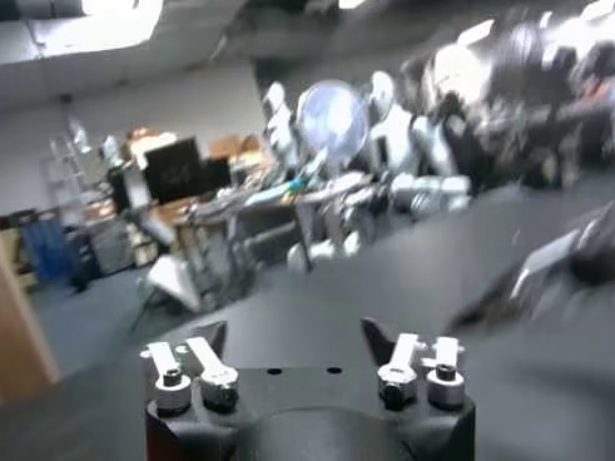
distance from the spot at pixel (405, 44) to the spot at pixel (73, 246) (metres) = 6.03
camera range to the spot at pixel (470, 345) (metres) = 0.41
the spot at pixel (405, 44) farther than the spot at pixel (73, 246) by (metres) = 0.91
estimated depth of the spot at pixel (14, 202) (metres) = 6.08
